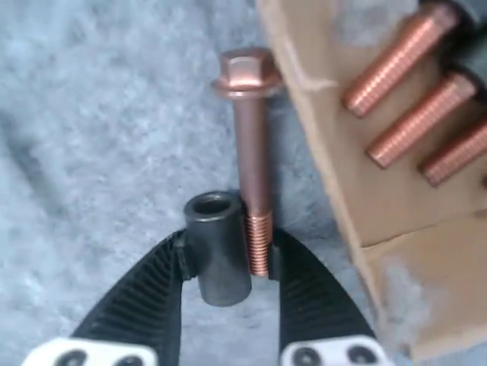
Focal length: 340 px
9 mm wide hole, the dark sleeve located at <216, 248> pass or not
No
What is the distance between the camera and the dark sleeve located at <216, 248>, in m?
Somewhere near 0.105 m.
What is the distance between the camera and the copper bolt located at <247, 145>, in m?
The camera is 0.100 m from the copper bolt located at <247, 145>.
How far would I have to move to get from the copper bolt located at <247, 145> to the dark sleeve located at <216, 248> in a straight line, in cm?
Looks like 3.3 cm.
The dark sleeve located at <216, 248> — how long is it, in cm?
It comes to about 3.7 cm.
